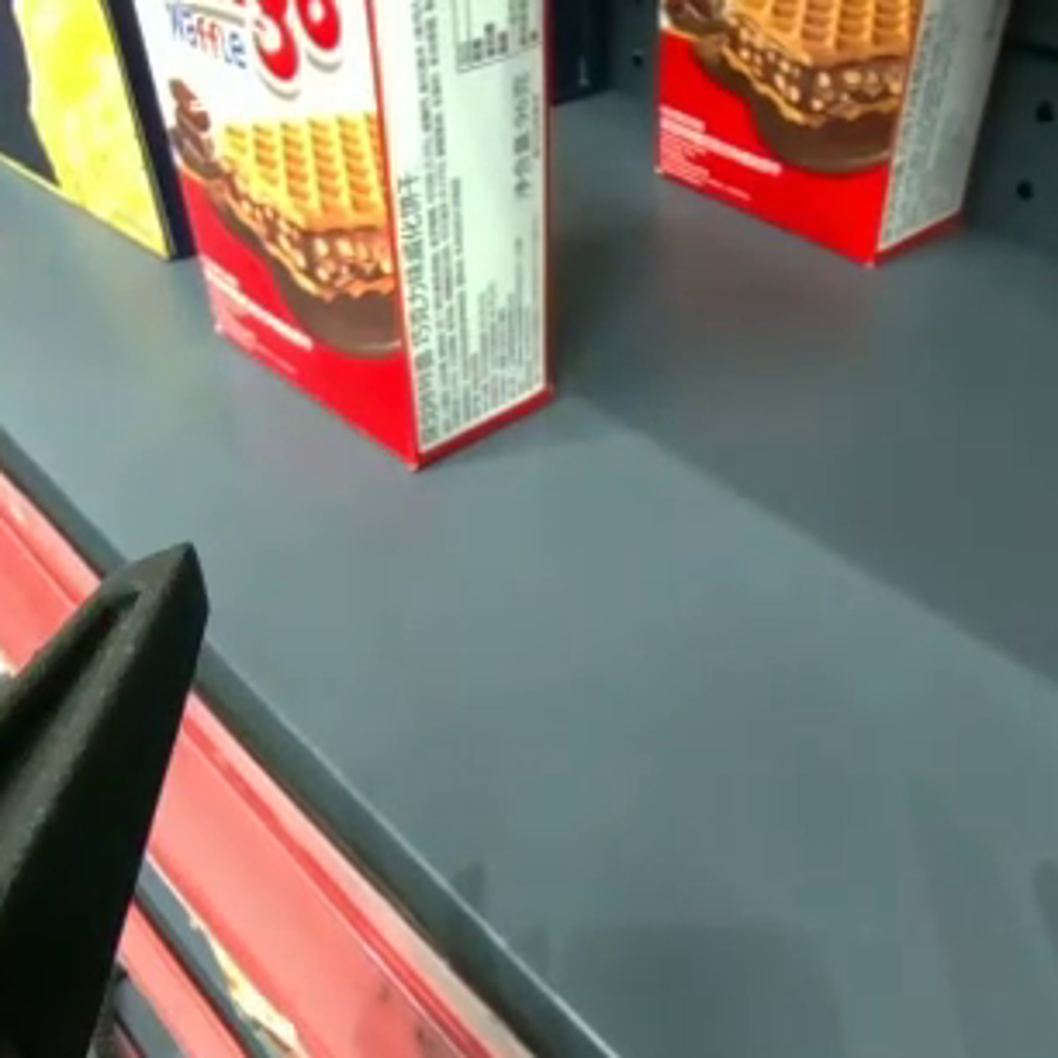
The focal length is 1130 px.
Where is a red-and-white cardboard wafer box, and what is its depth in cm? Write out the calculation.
Location: (821, 88)
Edge pixels: (662, 131), (976, 131)
Size in pixels = 976 - 662 = 314 px
Physical size ≈ 11.3 cm
Distance = focal length * physical size / size in pixels = 1130 * 11.3 / 314 = 40.7 cm
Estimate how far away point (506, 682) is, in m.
0.250
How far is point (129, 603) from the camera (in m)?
0.109
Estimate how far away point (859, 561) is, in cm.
27.5
